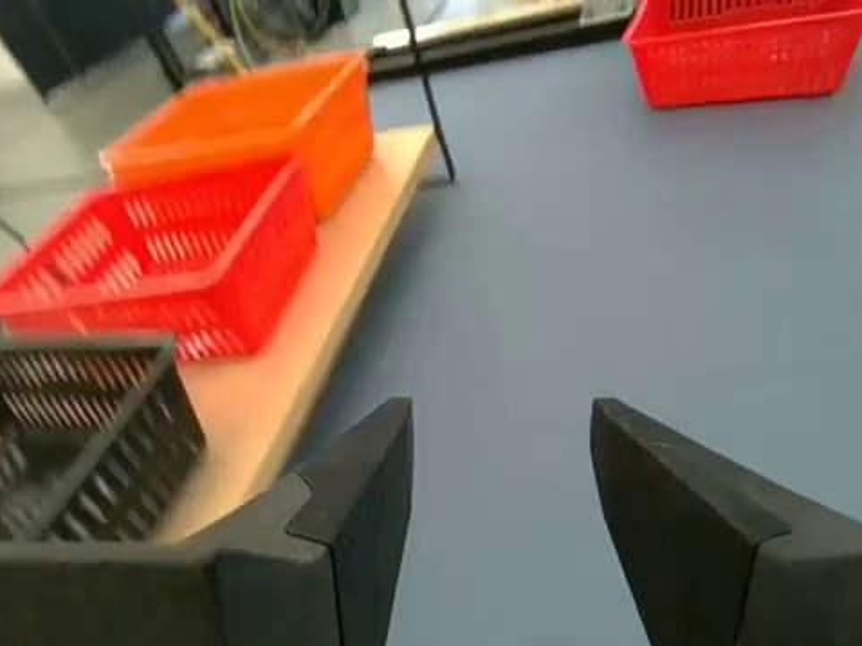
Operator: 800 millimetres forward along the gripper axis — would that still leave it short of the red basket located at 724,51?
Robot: no
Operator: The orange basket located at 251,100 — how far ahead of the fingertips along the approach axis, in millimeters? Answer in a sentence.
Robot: The axial distance from the jaws to the orange basket located at 251,100 is 344 millimetres.
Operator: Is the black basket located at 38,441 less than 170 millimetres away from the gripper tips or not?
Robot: no
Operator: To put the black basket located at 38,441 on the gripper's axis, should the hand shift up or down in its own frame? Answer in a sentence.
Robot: For pointing at the black basket located at 38,441, the required vertical shift in the end effector's frame is down.
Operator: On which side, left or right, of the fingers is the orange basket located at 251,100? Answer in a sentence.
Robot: Compared with the jaws, the orange basket located at 251,100 is off to the left.
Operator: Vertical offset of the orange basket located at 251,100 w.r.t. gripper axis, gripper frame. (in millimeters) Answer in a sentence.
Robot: In the wrist view, the vertical jog that puts the tool tip in line with the orange basket located at 251,100 is 68 millimetres up.
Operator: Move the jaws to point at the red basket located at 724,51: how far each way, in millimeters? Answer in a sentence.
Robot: In the plane perpendicular to the gripper's axis, the tool must move to align with the red basket located at 724,51 by 175 millimetres right and 100 millimetres up.
